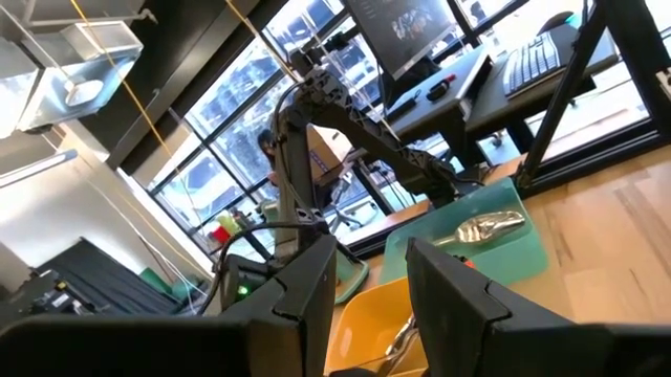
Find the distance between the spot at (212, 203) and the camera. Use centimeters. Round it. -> 459 centimeters
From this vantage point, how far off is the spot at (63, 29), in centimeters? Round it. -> 285 centimeters
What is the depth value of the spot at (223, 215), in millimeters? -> 2757 millimeters
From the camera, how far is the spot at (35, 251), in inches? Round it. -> 148 inches
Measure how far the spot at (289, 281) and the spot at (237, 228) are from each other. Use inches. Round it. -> 109 inches
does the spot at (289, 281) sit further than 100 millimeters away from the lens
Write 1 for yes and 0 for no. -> 0
